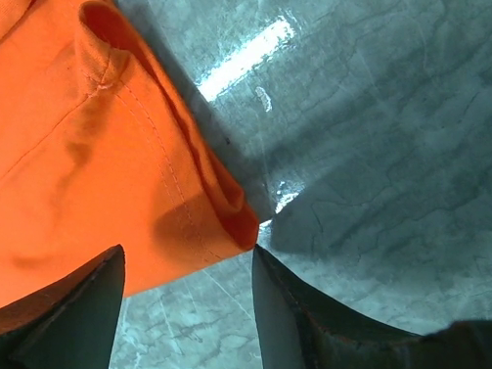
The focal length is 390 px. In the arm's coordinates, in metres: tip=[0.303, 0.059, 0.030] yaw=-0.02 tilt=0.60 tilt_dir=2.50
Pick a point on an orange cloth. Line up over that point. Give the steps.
Orange cloth: at (41, 143)
Spot straight below the gripper: (190, 252)
Offset right in the picture: about -0.072 m
Offset up in the picture: about 0.034 m
Picture right, in the arm's axes = (cos(yaw), sin(yaw)) = (cos(-0.02), sin(-0.02)) = (1.000, -0.020)
Picture up, in the arm's axes = (-sin(yaw), cos(yaw)) = (0.020, 1.000)
Move = offset right * picture right + offset up * picture up = -0.072 * (1.000, -0.020) + 0.034 * (0.020, 1.000) = (-0.071, 0.035) m
Target = tip + move = (0.303, 0.059) + (-0.071, 0.035) = (0.232, 0.094) m
Distance to move = sqrt((-0.071)^2 + 0.035^2) = 0.079 m
Lined up already (within 0.02 m)? 0.079 >= 0.02, so no
